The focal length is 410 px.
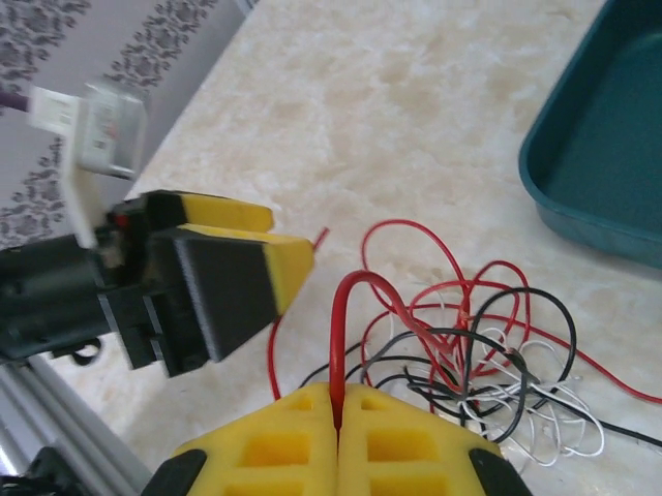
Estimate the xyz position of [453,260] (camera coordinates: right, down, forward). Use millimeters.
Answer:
(105, 7, 348)

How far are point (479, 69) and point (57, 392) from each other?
0.621m

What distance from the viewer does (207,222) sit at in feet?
0.890

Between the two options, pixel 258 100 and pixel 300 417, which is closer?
pixel 300 417

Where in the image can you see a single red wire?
[338, 320]

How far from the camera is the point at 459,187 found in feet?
1.242

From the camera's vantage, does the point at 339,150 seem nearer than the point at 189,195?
No

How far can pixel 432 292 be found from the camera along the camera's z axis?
1.134 ft

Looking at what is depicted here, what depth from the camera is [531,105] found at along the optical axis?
0.383 meters

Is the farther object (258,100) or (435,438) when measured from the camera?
(258,100)

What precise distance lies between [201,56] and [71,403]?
58.2cm

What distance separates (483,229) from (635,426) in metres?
0.172

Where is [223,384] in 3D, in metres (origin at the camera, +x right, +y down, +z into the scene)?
(-0.104, 0.129, 0.395)

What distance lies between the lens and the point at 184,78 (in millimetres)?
700

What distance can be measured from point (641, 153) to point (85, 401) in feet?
1.987

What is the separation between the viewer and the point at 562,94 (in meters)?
0.306

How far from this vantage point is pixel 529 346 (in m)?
0.297

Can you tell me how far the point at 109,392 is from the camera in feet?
1.495
